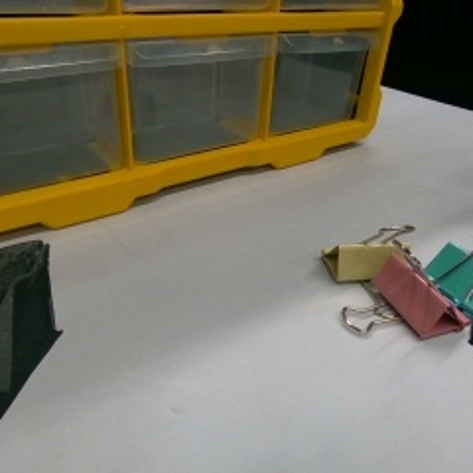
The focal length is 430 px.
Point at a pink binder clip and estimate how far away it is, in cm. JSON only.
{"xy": [428, 312], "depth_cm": 19.9}
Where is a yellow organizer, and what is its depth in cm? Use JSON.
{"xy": [158, 97], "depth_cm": 28.3}
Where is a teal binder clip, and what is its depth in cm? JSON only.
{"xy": [454, 269], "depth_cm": 22.6}
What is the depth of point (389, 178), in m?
0.36
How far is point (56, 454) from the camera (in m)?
0.15
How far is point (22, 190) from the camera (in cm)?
25.8
